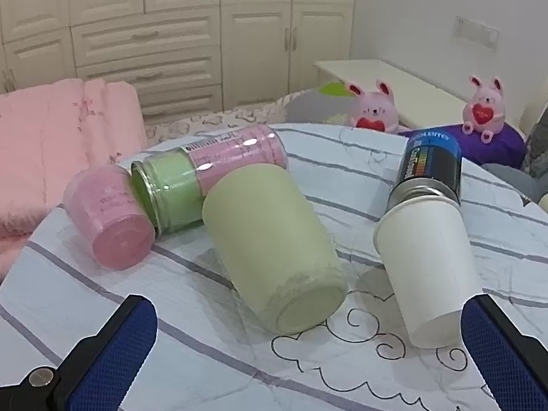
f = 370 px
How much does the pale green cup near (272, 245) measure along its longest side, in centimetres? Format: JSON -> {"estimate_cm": 11.8}
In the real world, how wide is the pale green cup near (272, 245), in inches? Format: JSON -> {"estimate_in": 2.7}
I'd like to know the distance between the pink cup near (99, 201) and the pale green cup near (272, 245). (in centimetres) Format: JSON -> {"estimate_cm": 14.4}
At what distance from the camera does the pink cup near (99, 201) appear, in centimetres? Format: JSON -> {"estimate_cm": 25.2}
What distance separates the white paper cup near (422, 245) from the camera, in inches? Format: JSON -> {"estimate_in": 9.0}
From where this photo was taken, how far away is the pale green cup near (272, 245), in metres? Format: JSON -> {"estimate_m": 0.222}
